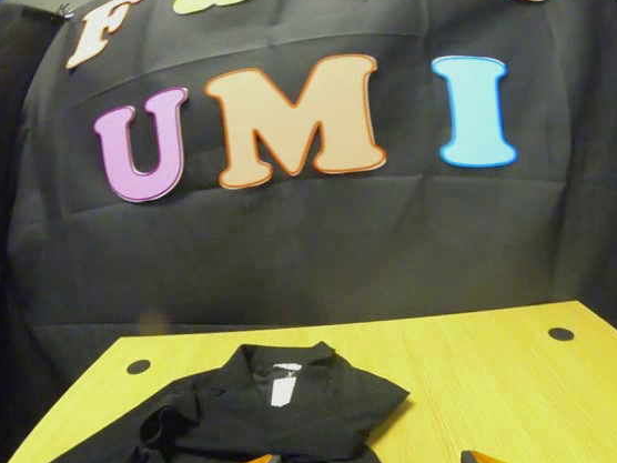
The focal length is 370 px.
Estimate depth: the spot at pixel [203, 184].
799 mm.
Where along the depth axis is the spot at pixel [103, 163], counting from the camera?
827 mm.
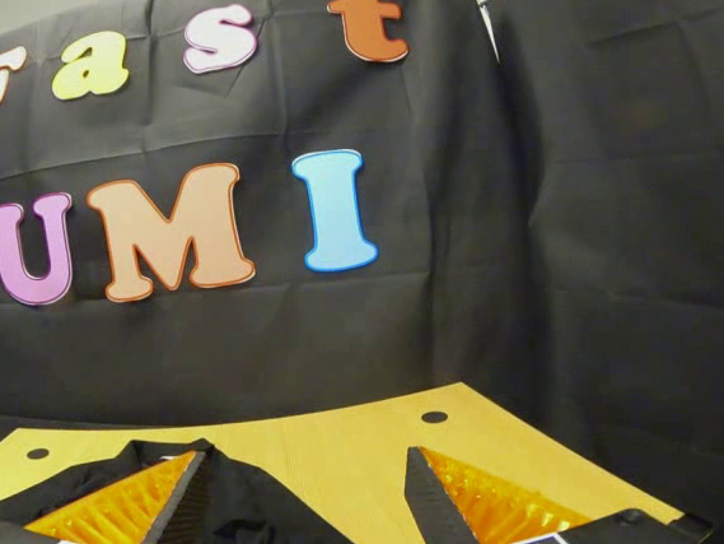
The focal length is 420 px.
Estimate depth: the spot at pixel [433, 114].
907 mm.
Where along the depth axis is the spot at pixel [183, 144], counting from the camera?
849 mm.
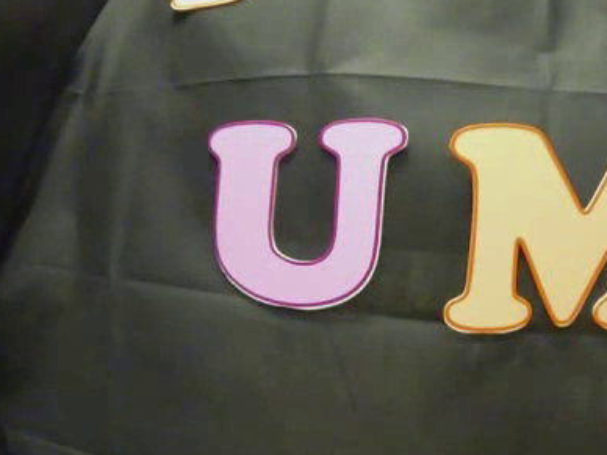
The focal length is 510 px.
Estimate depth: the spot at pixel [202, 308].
683 mm.
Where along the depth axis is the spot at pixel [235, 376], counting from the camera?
650 mm.
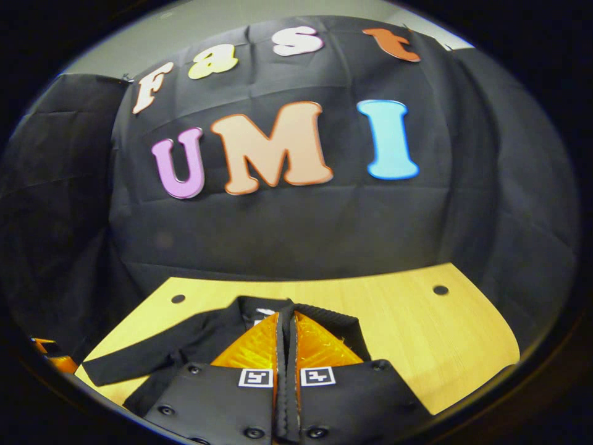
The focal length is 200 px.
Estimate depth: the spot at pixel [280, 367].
69 mm.
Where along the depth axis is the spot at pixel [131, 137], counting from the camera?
649 mm.
